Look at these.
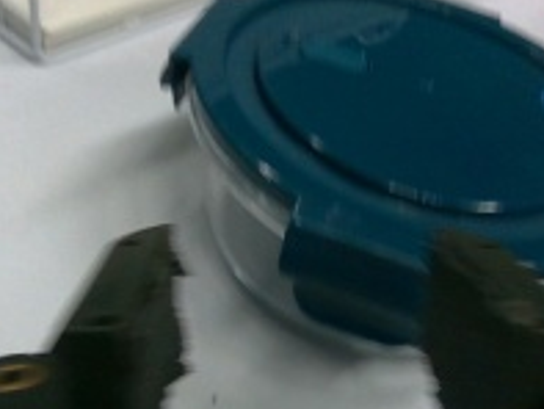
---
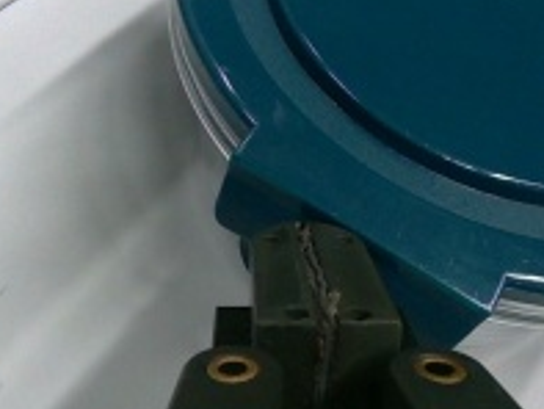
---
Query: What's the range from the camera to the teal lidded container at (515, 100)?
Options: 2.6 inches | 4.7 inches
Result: 4.7 inches
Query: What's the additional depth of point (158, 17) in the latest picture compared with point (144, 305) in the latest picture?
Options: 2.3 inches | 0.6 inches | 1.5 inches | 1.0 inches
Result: 2.3 inches
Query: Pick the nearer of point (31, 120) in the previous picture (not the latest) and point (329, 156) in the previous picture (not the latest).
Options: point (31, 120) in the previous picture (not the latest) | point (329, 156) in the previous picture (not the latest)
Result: point (329, 156) in the previous picture (not the latest)
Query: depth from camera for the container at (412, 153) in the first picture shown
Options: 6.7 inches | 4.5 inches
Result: 6.7 inches
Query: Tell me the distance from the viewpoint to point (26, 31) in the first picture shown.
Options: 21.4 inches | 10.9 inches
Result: 10.9 inches
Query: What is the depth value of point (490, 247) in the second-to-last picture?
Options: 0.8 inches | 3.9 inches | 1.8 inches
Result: 3.9 inches
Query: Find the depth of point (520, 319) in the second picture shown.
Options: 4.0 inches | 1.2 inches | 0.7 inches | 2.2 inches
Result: 4.0 inches
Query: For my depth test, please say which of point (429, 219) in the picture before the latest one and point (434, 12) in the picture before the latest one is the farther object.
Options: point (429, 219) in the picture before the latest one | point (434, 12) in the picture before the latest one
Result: point (434, 12) in the picture before the latest one
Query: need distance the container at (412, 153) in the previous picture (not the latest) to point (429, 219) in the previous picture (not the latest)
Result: 0.9 inches
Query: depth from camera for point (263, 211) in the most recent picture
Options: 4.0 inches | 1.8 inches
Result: 4.0 inches
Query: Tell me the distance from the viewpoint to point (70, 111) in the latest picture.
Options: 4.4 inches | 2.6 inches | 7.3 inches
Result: 7.3 inches
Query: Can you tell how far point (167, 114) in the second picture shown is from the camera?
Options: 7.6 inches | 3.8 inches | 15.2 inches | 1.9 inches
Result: 7.6 inches
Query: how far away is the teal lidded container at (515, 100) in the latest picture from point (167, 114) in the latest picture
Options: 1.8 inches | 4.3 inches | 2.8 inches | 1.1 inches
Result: 4.3 inches
